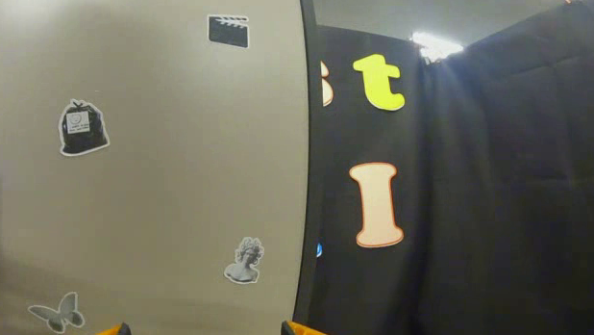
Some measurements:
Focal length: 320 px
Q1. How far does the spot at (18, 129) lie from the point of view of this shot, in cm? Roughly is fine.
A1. ~14cm.

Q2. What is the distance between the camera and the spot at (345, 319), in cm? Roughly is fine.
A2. ~84cm.

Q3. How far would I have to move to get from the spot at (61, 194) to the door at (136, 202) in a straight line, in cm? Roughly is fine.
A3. ~6cm.

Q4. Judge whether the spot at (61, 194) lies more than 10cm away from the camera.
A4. Yes.

